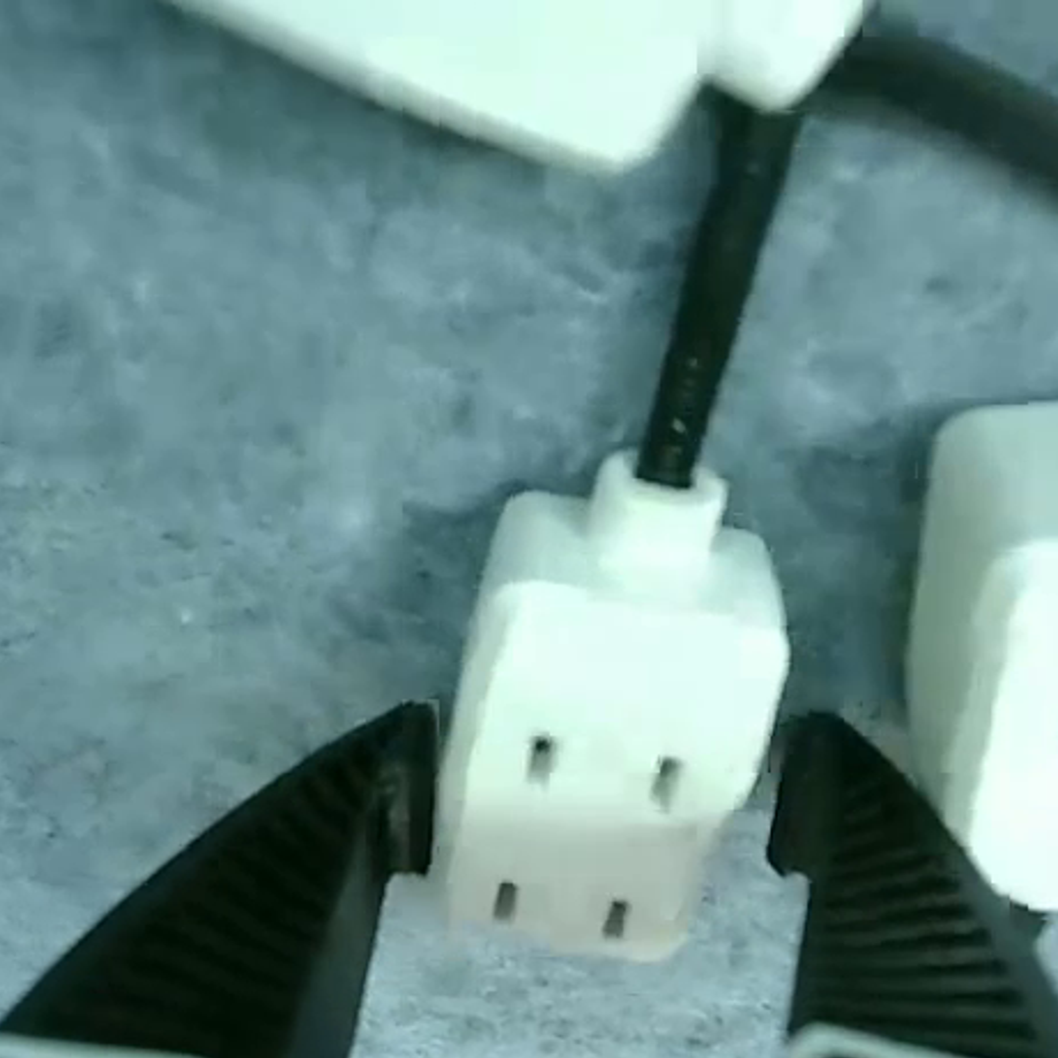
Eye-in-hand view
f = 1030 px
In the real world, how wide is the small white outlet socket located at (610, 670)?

Roughly 3.4 cm

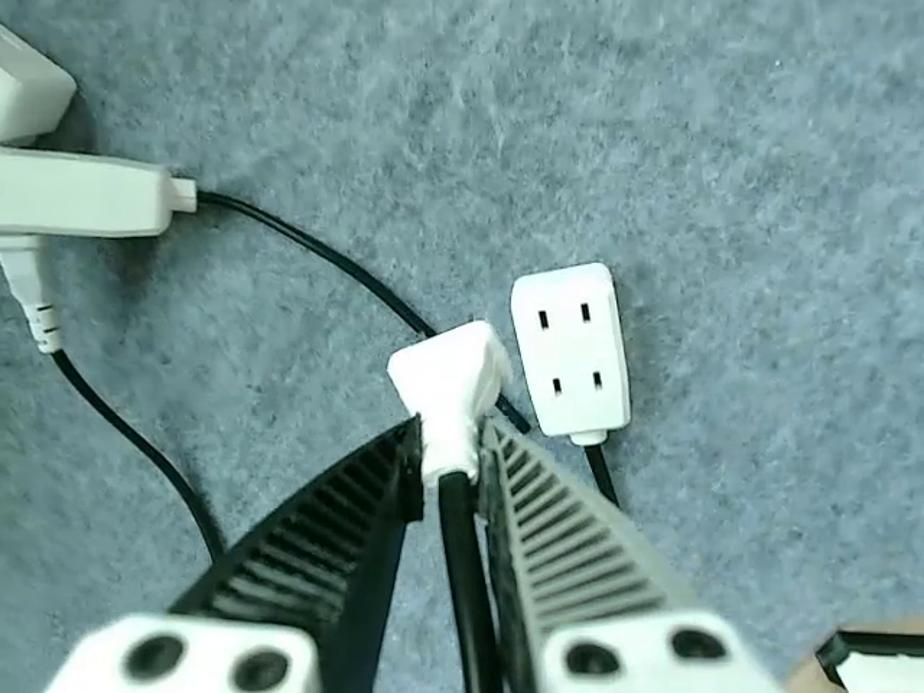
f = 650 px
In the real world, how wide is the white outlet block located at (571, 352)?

Roughly 3.0 cm

